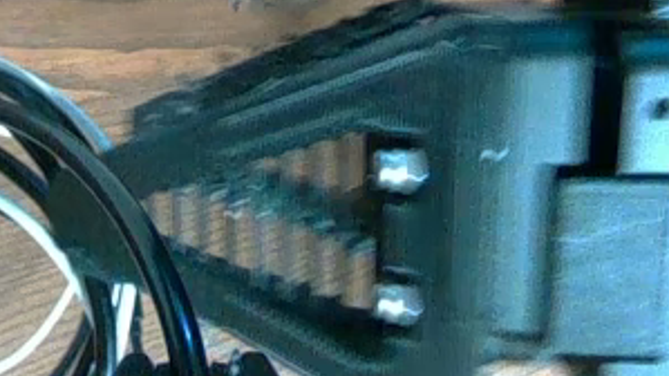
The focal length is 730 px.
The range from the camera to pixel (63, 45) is 328mm.
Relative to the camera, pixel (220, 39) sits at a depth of 406mm.
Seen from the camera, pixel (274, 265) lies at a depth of 126mm.
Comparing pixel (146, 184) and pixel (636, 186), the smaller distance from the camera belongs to pixel (636, 186).
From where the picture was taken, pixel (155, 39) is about 371mm away.
